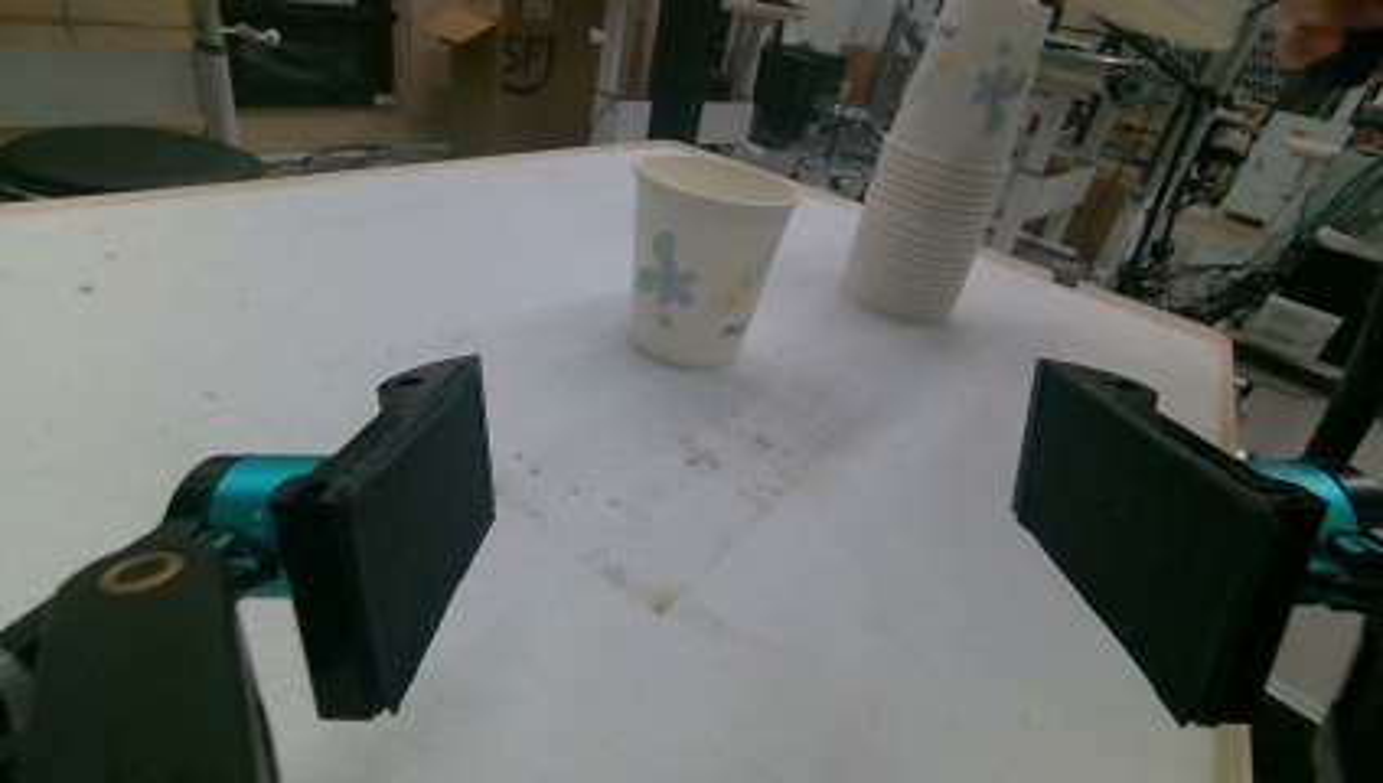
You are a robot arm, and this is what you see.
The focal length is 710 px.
Input: What is the true length of the single paper cup at pixel (706, 259), not its size in pixels, in millimeters? Return JSON.
Output: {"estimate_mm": 99}
